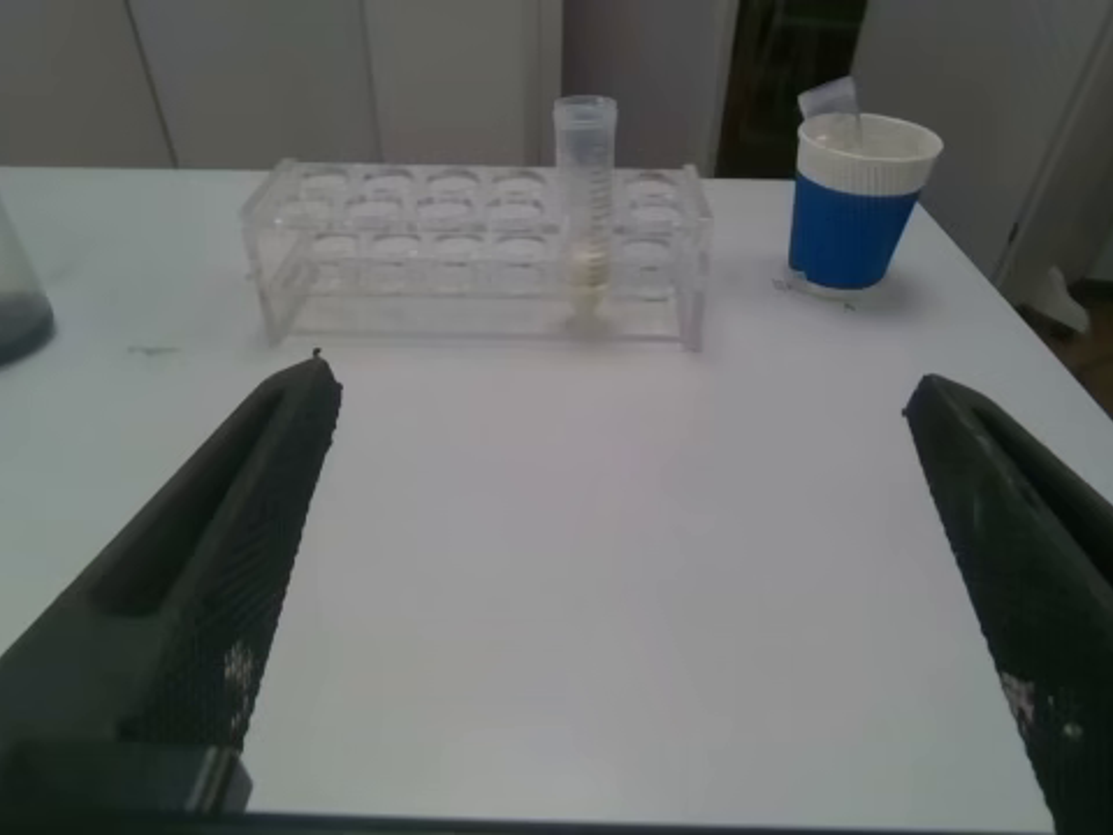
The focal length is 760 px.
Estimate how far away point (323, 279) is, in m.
0.440
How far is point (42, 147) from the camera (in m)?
1.271
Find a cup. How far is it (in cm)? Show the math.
Pixel: (868, 154)
Opposite edges: (857, 289), (873, 114)
Apparent size = √((873 - 857)² + (289 - 114)²) = 176 px
Actual size ≈ 10.2 cm
Depth = focal length × actual size / apparent size = 760 × 10.2 / 176 = 44.0 cm
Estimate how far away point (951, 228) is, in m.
1.562
